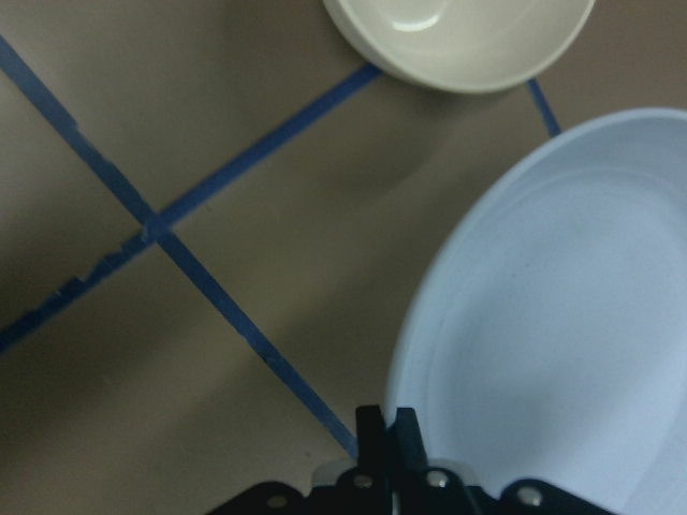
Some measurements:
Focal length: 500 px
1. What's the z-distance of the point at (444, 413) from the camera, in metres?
0.194 m.
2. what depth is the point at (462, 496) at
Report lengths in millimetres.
107 mm.
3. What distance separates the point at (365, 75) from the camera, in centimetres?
28.5 cm.
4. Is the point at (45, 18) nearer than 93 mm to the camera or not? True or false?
False.
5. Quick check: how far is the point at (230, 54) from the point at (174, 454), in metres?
0.226 m.
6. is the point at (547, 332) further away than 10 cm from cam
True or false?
True.
